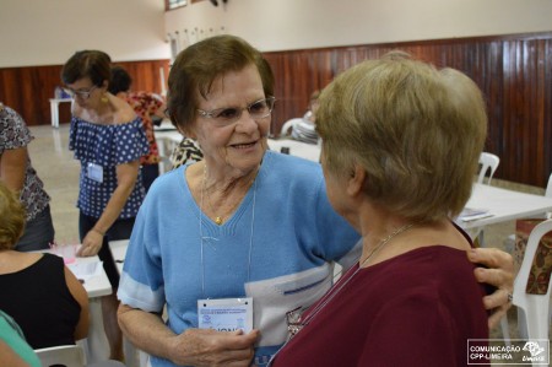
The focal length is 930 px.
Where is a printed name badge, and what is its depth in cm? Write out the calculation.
Pixel: (226, 314)
Endpoints: (198, 313), (252, 314)
Span in the image = sqrt((252 - 198)**2 + (314 - 313)**2) = 54 px
Real span ~ 9.4 cm
Depth = focal length * real span / span in the image = 930 * 9.4 / 54 = 161.9 cm
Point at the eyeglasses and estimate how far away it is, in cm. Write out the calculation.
Pixel: (237, 112)
Endpoints: (201, 115), (272, 106)
Span in the image = sqrt((272 - 201)**2 + (115 - 106)**2) = 72 px
Real span ~ 12.6 cm
Depth = focal length * real span / span in the image = 930 * 12.6 / 72 = 162.8 cm
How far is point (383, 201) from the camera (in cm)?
130.5
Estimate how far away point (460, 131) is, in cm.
126.4
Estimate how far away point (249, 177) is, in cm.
169.6
